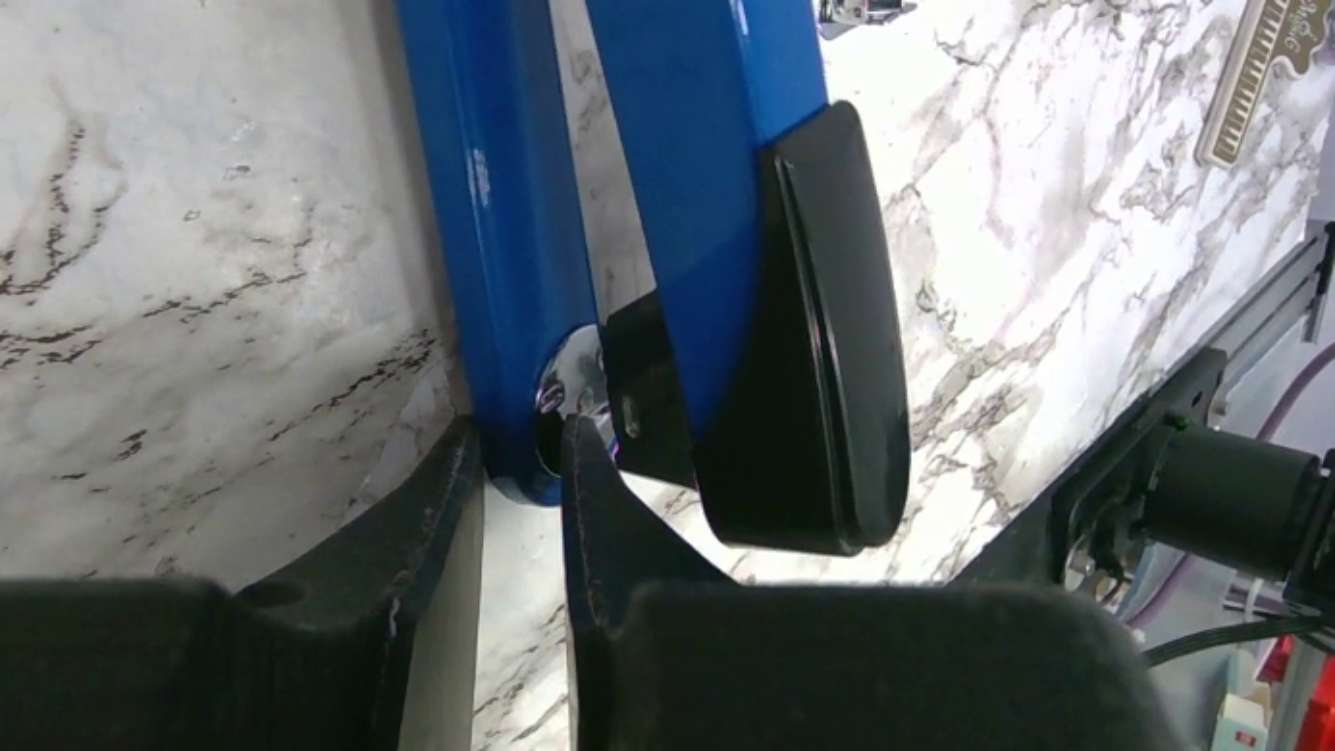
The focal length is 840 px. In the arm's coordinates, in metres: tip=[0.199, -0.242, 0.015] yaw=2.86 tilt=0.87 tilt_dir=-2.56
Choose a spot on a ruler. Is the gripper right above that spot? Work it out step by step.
Ruler: at (1283, 20)
Where the gripper would land: (522, 435)
Offset right in the image ≈ 0.424 m
Offset up in the image ≈ 0.099 m
Image right, in the arm's axes = (cos(yaw), sin(yaw)) = (cos(2.86), sin(2.86)) = (-0.961, 0.278)
Image up, in the arm's axes = (-sin(yaw), cos(yaw)) = (-0.278, -0.961)
Move = offset right * image right + offset up * image up = 0.424 * (-0.961, 0.278) + 0.099 * (-0.278, -0.961) = (-0.435, 0.023) m
Target = tip + move = (0.199, -0.242) + (-0.435, 0.023) = (-0.236, -0.219) m
Length of the move = sqrt((-0.435)^2 + 0.023^2) = 0.436 m
Lined up (within 0.02 m)? 0.436 >= 0.02, so no
